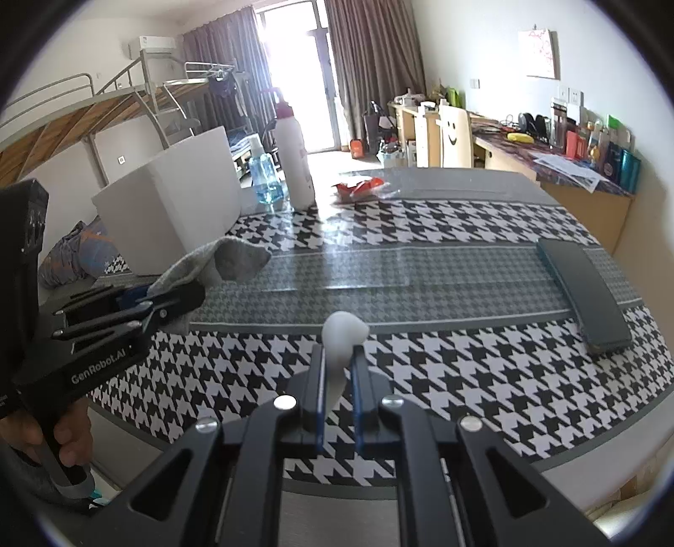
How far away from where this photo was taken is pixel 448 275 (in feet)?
0.786

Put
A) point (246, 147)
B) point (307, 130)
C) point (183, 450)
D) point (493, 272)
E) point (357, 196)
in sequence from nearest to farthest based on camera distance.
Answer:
point (183, 450) → point (493, 272) → point (357, 196) → point (246, 147) → point (307, 130)

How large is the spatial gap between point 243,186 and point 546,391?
11.009 ft

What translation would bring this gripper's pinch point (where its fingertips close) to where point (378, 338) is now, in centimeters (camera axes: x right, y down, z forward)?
(3.1, 0.4, 7.1)

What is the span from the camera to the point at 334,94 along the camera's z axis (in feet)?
9.827

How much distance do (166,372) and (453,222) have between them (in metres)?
0.375

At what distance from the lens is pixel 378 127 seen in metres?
2.751

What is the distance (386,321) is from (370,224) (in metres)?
0.162

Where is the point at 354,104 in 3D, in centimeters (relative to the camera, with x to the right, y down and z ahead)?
(23.0, -250.8, 290.6)

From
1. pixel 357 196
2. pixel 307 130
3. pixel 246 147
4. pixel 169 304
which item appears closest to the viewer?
pixel 169 304

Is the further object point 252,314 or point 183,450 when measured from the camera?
point 252,314

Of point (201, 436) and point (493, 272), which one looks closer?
point (201, 436)

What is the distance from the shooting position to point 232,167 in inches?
14.58

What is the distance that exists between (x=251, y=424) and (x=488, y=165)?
1038 mm

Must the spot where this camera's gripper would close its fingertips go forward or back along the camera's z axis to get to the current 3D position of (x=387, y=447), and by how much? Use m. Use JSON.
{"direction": "back", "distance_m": 0.068}

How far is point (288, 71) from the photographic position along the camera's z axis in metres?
2.727

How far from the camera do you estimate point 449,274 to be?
9.46 inches

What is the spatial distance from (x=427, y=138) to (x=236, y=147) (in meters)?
2.416

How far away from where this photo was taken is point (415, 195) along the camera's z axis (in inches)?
14.96

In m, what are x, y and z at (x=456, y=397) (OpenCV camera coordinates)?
(0.081, 0.076, 0.152)

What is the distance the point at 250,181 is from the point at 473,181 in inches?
124.44

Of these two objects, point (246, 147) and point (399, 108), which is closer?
point (399, 108)

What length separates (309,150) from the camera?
3616mm

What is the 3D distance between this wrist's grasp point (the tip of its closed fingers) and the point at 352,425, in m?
0.059

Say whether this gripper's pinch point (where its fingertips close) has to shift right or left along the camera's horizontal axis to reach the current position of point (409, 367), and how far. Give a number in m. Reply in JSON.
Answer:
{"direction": "right", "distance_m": 0.051}

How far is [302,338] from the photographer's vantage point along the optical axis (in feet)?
0.691

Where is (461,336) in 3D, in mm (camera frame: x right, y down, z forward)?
(99, 40, 187)
